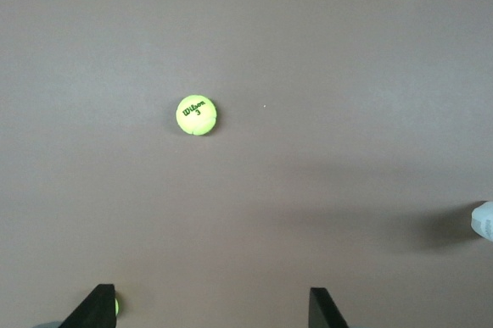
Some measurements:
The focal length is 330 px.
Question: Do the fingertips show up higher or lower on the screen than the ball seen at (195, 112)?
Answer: lower

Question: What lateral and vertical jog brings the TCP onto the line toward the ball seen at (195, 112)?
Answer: 5.3 centimetres left; 14.3 centimetres up

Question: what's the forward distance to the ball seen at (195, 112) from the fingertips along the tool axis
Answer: 39.1 centimetres

